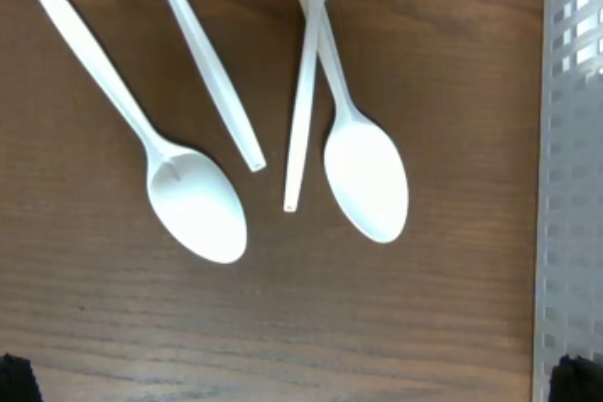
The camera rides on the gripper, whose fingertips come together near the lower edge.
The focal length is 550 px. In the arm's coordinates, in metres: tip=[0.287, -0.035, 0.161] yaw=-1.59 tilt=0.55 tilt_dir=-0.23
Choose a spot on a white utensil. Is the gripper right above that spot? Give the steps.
White utensil: at (191, 191)
Spot straight below the gripper: (238, 293)
Gap right in the image ~ -0.023 m
Gap up in the image ~ 0.049 m
Image right, in the arm's axes = (cos(yaw), sin(yaw)) = (cos(-1.59), sin(-1.59)) = (-0.019, -1.000)
Image up, in the arm's axes = (-sin(yaw), cos(yaw)) = (1.000, -0.019)
Move = gap right * image right + gap up * image up = -0.023 * (-0.019, -1.000) + 0.049 * (1.000, -0.019) = (0.049, 0.022) m
Target = tip + move = (0.287, -0.035) + (0.049, 0.022) = (0.336, -0.013) m
Length of the move = sqrt(0.049**2 + 0.022**2) = 0.054 m
Lined up (within 0.02 m)? 0.054 >= 0.02, so no
